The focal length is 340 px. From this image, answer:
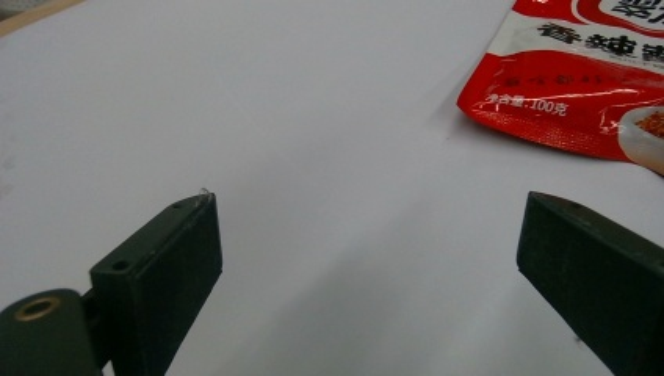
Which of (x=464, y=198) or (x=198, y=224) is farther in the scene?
(x=464, y=198)

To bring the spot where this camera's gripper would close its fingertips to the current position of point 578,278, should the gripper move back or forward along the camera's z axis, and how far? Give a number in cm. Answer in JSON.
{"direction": "back", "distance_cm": 3.8}

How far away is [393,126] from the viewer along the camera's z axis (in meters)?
0.192

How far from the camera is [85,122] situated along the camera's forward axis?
0.716 ft

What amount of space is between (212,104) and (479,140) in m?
0.162

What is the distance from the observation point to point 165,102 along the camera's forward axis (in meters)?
0.222

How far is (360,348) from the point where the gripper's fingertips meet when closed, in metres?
0.057

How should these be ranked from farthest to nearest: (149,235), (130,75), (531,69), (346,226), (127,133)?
(130,75)
(127,133)
(531,69)
(346,226)
(149,235)

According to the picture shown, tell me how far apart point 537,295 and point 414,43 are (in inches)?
6.88

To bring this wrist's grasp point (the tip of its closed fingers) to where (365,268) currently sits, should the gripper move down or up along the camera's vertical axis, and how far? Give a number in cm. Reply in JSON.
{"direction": "down", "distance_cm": 2.8}

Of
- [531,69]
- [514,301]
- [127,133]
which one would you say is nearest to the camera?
[514,301]

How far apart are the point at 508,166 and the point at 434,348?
0.317 feet

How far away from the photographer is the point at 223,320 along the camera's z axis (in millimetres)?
142

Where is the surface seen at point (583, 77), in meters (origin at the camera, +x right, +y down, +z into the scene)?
(0.125, -0.055, 0.168)

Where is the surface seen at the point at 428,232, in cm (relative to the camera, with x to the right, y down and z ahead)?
(4.4, 2.0, 15.5)

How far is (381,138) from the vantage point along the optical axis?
0.188 m

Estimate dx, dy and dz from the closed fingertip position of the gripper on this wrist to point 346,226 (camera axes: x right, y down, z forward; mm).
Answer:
(-3, 11, 47)

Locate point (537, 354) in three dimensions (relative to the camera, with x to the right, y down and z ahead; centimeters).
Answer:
(7.6, 6.2, 12.4)

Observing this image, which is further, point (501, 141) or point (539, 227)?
point (501, 141)

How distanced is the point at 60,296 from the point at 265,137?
5.70 inches

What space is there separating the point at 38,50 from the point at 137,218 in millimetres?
208

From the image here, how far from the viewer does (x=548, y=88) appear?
0.169m

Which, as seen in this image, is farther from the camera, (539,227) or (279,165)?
(279,165)

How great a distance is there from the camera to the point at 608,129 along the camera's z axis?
160mm

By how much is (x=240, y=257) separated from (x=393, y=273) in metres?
0.070

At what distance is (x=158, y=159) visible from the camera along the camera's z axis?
0.640 feet

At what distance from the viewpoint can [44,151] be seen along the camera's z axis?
0.207 meters
